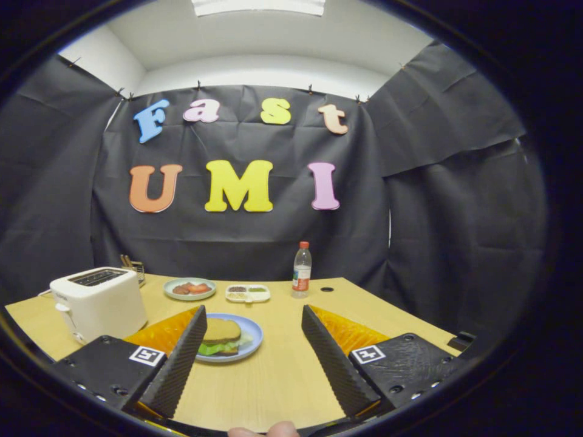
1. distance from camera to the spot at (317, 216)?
109 centimetres
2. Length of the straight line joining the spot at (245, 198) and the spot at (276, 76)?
112 centimetres
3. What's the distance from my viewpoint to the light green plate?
60 centimetres
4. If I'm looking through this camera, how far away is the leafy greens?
27 centimetres
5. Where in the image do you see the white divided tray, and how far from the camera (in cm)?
(248, 294), 64 centimetres
